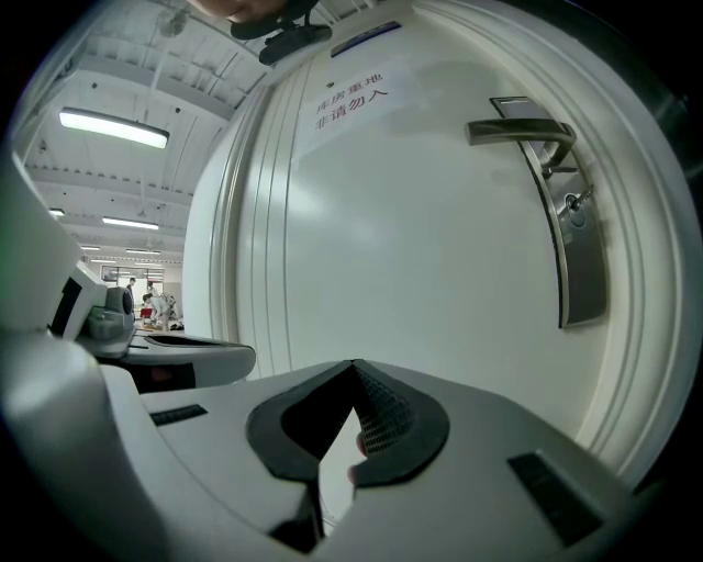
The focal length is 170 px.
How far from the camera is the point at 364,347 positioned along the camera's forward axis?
0.231 metres

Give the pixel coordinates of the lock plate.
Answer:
(582, 276)

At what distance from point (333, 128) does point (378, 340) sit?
1.380ft

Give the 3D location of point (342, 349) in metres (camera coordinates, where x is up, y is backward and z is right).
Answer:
(-0.108, -0.251, -0.018)

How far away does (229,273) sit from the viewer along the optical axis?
1.528ft

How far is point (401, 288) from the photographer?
207mm

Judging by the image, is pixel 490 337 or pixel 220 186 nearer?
pixel 490 337

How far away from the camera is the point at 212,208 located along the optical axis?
1.820ft

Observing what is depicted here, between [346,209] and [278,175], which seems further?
[278,175]

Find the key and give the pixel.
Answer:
[571,202]

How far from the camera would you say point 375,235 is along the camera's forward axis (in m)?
0.228

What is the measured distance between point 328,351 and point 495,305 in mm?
247

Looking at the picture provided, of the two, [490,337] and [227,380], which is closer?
[227,380]

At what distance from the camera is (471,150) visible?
0.510 ft

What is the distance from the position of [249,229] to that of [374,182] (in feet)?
1.303

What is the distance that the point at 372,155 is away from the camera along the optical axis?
0.231 m

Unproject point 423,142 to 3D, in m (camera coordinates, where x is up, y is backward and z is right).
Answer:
(0.203, -0.189, 0.102)

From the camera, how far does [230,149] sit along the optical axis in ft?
1.739

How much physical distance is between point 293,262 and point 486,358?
34.1 centimetres

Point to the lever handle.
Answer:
[516, 130]
